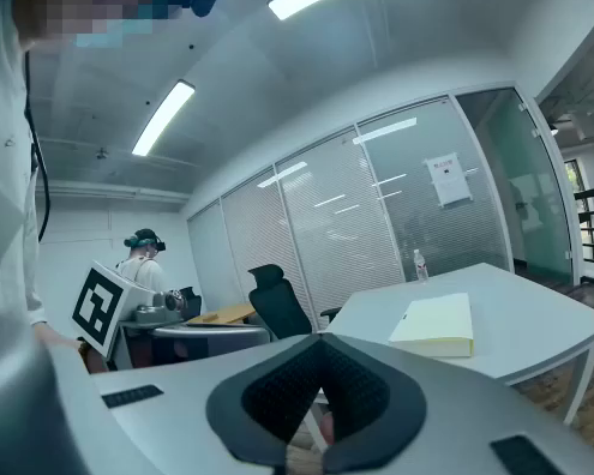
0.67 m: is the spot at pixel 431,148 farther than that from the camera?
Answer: yes
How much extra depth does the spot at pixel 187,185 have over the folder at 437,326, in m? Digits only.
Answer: 2.78
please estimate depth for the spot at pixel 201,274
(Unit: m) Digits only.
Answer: 3.02
